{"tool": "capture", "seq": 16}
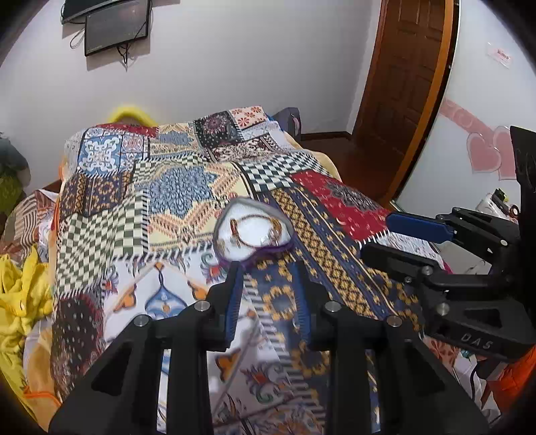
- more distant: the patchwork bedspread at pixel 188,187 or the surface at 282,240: The patchwork bedspread at pixel 188,187.
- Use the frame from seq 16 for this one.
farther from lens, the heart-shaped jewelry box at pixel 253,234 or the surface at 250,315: The heart-shaped jewelry box at pixel 253,234.
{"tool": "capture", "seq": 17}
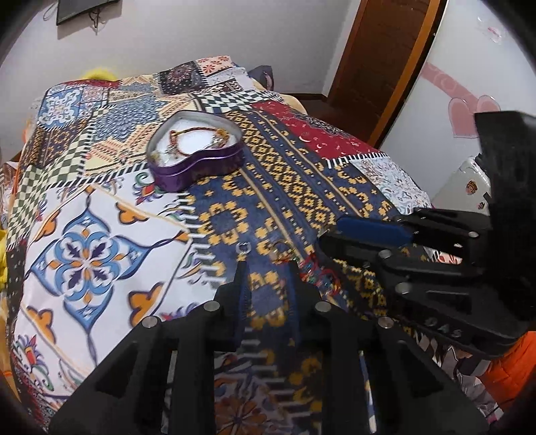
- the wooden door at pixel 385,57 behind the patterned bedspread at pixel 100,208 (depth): 38.3 inches.
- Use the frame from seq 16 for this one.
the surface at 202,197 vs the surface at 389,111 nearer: The surface at 202,197.
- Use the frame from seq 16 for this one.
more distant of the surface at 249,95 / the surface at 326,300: The surface at 249,95.
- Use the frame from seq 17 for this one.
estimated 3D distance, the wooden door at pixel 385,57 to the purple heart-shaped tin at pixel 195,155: 75.0 inches.
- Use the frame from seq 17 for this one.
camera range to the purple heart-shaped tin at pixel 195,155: 6.8 inches.
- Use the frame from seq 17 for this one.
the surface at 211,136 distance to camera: 7.9 inches.
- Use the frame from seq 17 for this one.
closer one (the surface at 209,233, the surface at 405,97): The surface at 209,233.
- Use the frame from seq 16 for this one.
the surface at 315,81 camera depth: 57.0 inches.
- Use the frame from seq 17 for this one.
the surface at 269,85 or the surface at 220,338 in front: The surface at 220,338.
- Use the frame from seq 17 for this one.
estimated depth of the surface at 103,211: 5.9 inches.
